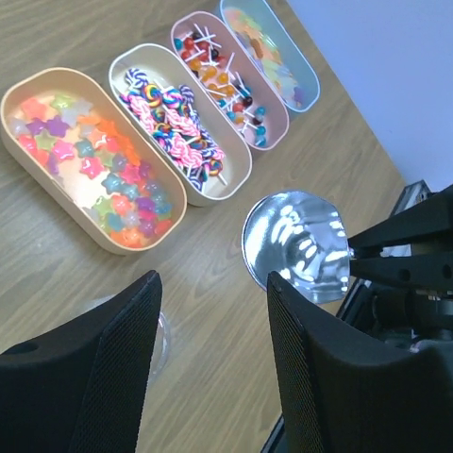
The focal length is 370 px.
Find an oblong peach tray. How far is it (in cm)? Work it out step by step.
Pixel: (66, 80)
Edges: (53, 196), (129, 122)
Apparent span = √((129 − 53)² + (196 − 122)²) = 106 px
True span ≈ 10.7 cm
Distance from the camera = focal length × true span / apparent span = 370 × 10.7 / 106 = 37.3 cm
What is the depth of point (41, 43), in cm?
38.4
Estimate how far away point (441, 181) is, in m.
0.718
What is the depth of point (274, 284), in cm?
12.4
